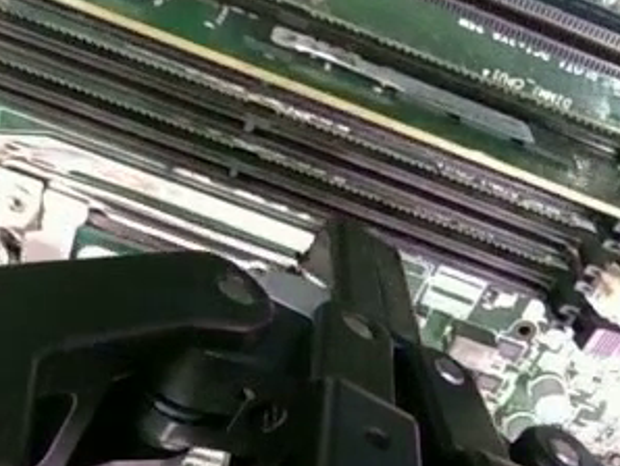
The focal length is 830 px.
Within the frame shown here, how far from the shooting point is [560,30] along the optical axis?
0.147 metres

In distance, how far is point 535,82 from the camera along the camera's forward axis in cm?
16.1

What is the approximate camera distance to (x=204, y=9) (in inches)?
5.64

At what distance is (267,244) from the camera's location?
0.590 ft

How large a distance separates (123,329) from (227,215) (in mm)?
84

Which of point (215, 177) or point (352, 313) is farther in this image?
point (215, 177)

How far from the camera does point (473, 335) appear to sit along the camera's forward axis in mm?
184

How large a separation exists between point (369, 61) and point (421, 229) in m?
0.038

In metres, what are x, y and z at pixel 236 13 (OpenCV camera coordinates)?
(-0.013, -0.038, 0.149)

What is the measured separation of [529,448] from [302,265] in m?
0.057

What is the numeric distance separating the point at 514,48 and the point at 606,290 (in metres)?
0.050

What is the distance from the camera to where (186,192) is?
0.579 feet

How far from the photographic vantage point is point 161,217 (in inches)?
7.02

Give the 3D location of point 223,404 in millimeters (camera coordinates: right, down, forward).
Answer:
(-12, 23, 110)

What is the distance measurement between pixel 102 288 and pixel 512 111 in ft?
0.293

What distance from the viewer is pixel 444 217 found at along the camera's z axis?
0.571 feet

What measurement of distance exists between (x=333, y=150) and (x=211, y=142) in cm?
2.5

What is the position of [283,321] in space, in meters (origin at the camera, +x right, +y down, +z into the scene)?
(-0.004, 0.013, 0.121)

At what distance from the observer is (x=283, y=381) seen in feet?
0.367
